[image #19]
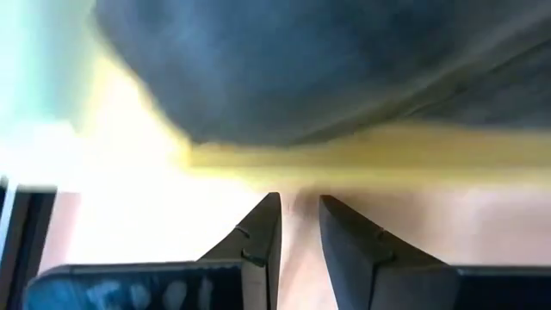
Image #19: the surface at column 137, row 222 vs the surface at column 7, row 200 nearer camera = The surface at column 137, row 222.
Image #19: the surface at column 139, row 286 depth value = 3.6 cm.
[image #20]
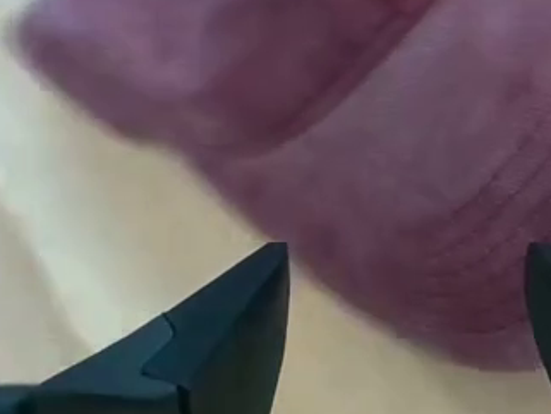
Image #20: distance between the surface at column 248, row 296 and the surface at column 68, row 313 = 15.4 cm.
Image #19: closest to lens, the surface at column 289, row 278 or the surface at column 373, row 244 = The surface at column 373, row 244.
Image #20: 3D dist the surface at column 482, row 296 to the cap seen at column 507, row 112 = 4.6 cm.
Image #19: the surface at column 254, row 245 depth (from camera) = 6.5 cm.
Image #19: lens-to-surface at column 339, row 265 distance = 8.2 cm.
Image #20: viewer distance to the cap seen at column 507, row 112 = 12.8 cm.
